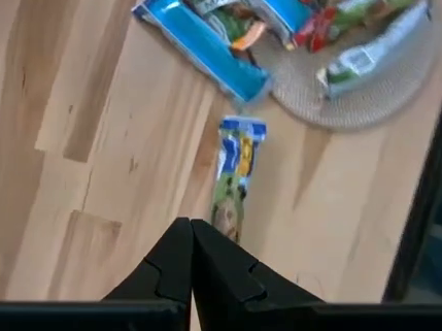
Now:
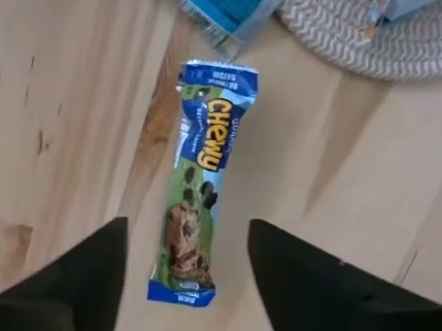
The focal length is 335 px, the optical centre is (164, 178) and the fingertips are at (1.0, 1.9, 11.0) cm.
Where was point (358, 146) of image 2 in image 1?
[319, 167]
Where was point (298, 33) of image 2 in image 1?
[282, 103]
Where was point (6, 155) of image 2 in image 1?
[109, 173]
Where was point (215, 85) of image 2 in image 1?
[241, 130]
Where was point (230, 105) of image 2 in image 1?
[252, 140]
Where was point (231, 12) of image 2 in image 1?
[247, 91]
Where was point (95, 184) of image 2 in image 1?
[165, 192]
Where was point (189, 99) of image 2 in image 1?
[227, 138]
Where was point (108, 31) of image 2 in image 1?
[177, 99]
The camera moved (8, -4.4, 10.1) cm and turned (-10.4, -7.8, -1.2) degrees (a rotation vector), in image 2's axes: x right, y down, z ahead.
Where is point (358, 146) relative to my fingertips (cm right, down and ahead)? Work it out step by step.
In image 1: (319, 167)
Lens distortion: small
With the camera's turn undone = (319, 167) rotated by (10.4, 7.8, 1.2) degrees = (384, 106)
Shift in y = 106 - 146 = -40 px
Pixels from centre = 106 - 178 = -72 px
Depth = (focal length * move down - pixels from centre * move ahead) / shift = (335 * (-4.4) - (-72) * 10.1) / (-40) = (-1474 - (-727.2)) / (-40) = -746.8 / (-40) = 18.7 cm
Right of the camera = (x - centre x) * depth / focal length = (358 - 164) * 18.7 / 335 = 10.8 cm
Down from the camera = (y - centre y) * depth / focal length = (146 - 178) * 18.7 / 335 = -1.8 cm
Offset = (right, down, depth) - fingertips = (10.8, -1.8, 18.7) - (1.0, 1.9, 11.0) = (9.8, -3.7, 7.7) cm
Between the fingers? no
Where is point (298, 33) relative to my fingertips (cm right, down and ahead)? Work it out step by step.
In image 1: (282, 103)
Lens distortion: small
With the camera's turn undone = (282, 103) rotated by (10.4, 7.8, 1.2) degrees = (348, 32)
Shift in x = 348 - 298 = 50 px
Pixels from centre = 348 - 164 = 184 px
Depth = (focal length * move right - pixels from centre * move ahead) / shift = (335 * 8 - 184 * 10.1) / 50 = (2680 - 1858.4) / 50 = 821.6 / 50 = 16.4 cm
Right of the camera = (x - centre x) * depth / focal length = (298 - 164) * 16.4 / 335 = 6.6 cm
Down from the camera = (y - centre y) * depth / focal length = (33 - 178) * 16.4 / 335 = -7.1 cm
Offset = (right, down, depth) - fingertips = (6.6, -7.1, 16.4) - (1.0, 1.9, 11.0) = (5.6, -9.0, 5.4) cm
Between the fingers? no
